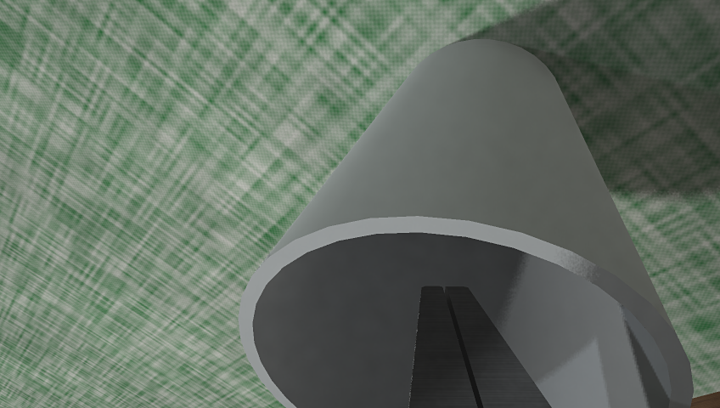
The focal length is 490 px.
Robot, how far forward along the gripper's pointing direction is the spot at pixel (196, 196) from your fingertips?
11.8 cm.
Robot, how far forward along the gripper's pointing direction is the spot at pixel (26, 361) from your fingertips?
18.3 cm.
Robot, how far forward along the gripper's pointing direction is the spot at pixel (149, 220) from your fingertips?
12.8 cm.
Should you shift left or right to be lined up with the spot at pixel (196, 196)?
Left.
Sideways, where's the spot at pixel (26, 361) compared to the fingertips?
Left: 28.9 cm.
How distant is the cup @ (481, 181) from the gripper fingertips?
3.5 cm.
